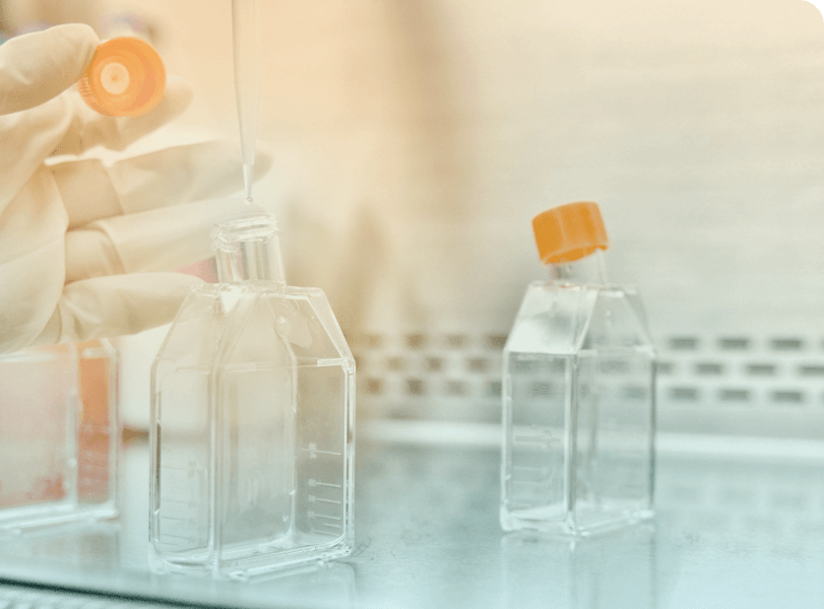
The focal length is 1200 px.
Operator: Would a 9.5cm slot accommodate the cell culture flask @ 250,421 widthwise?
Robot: Yes.
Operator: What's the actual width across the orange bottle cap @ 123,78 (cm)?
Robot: Roughly 2.2cm.
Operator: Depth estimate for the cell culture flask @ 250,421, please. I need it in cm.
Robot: Roughly 28.6cm.
